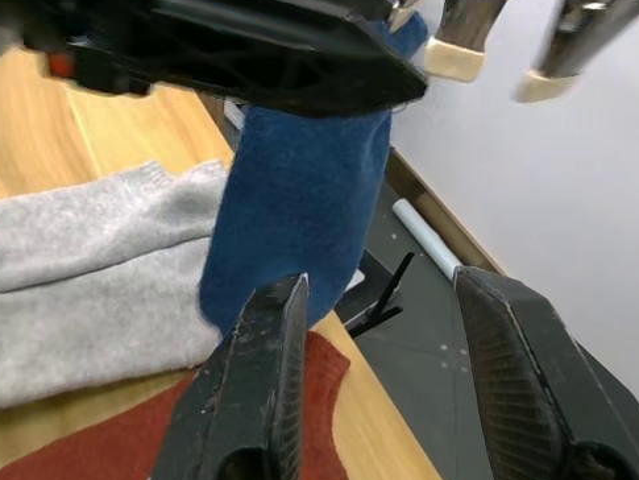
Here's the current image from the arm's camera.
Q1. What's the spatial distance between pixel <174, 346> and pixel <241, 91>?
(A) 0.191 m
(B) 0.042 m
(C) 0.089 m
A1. A

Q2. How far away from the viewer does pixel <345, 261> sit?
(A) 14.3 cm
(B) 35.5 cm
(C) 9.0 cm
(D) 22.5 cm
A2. D

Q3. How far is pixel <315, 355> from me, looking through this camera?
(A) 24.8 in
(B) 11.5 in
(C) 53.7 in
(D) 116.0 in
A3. B

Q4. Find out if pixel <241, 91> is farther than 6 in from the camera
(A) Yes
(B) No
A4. B

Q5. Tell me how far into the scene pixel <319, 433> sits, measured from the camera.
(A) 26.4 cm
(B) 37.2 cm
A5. A

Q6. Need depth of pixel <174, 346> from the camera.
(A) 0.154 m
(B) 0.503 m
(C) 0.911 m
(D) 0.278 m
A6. D

